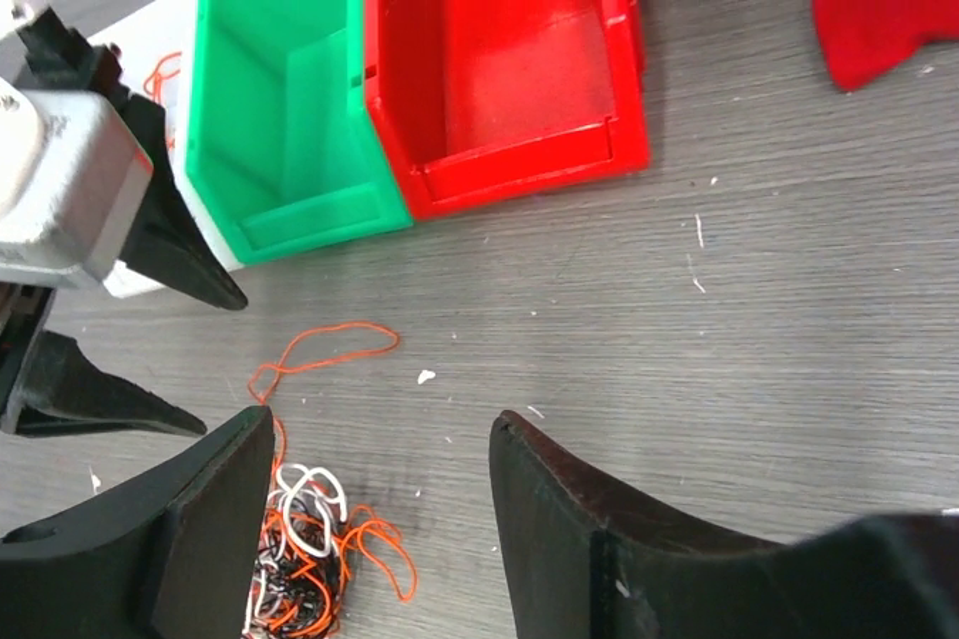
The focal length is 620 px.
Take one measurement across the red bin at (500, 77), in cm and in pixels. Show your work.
Actual span ≈ 12.3 cm
Edges: (369, 109), (642, 109)
Span in pixels = 642 − 369 = 273 px
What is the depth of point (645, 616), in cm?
6.1
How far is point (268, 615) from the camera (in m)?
0.315
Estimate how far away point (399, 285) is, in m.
0.361
